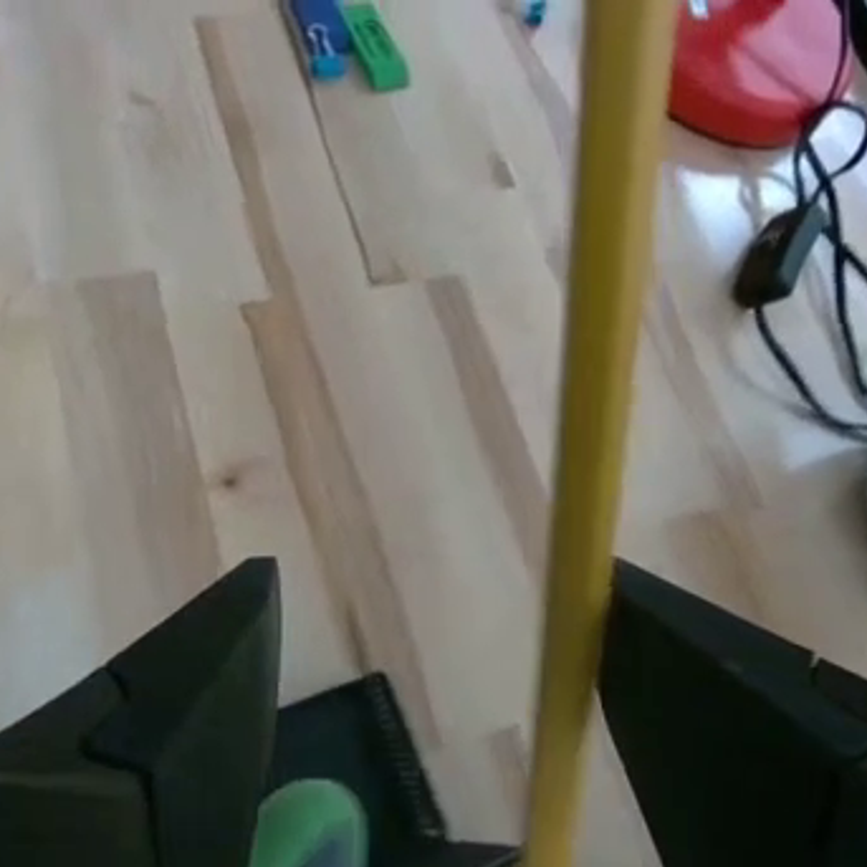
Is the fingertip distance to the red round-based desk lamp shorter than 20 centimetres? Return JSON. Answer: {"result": false}
